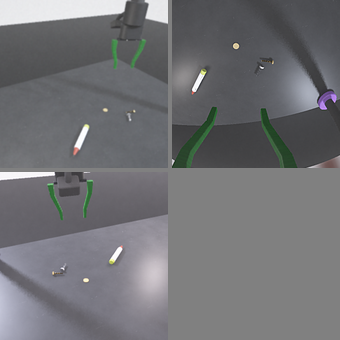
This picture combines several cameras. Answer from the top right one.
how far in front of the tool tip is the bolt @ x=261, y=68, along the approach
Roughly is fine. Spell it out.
one hundred ninety-nine millimetres
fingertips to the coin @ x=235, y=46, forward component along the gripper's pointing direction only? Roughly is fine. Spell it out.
two hundred sixteen millimetres
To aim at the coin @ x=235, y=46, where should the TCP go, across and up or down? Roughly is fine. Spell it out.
twenty-two millimetres to the left and thirty-five millimetres up
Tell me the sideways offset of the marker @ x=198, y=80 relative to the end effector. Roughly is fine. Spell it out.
one hundred fifty-nine millimetres to the left
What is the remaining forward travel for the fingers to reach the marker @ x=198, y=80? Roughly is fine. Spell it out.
two hundred eight millimetres
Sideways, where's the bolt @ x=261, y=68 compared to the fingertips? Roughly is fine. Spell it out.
fifty-four millimetres to the right
